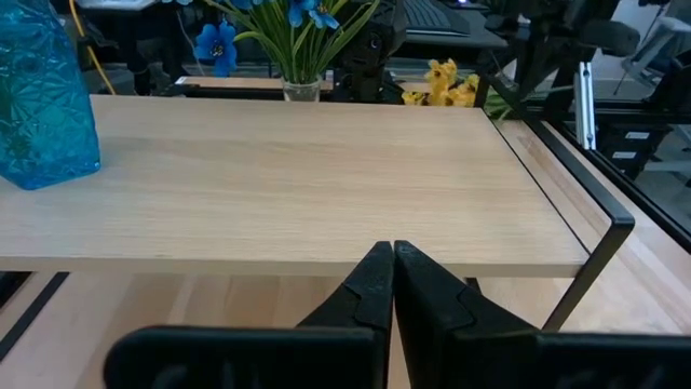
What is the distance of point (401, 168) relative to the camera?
25.1cm

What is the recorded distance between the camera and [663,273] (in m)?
0.384

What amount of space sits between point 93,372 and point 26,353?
0.201 ft

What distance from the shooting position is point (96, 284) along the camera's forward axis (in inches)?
13.15

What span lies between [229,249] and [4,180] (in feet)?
0.526

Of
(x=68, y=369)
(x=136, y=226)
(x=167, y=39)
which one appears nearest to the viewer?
(x=136, y=226)

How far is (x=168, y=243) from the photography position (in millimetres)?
184

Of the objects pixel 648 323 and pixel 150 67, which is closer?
pixel 648 323

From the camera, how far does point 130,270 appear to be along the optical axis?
7.03 inches

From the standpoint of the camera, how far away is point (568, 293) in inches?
7.87

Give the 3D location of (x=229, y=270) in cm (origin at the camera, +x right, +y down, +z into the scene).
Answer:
(-6.2, 3.7, 18.0)

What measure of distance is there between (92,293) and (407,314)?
0.358 m

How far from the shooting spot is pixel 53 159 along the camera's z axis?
0.208 m

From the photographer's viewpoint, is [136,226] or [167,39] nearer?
[136,226]

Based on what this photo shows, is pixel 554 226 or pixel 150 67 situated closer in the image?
pixel 554 226

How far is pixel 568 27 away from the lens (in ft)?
1.392

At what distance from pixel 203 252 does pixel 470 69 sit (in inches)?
35.01

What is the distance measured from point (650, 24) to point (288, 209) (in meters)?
3.337

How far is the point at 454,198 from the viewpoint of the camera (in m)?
0.226

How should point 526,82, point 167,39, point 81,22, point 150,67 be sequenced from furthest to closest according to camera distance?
point 150,67 → point 167,39 → point 81,22 → point 526,82

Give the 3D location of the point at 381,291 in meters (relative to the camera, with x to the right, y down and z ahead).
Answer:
(0.007, 0.019, 0.072)

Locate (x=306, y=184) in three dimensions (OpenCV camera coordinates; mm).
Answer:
(-28, -9, 231)

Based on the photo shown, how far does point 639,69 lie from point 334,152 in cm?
308.2
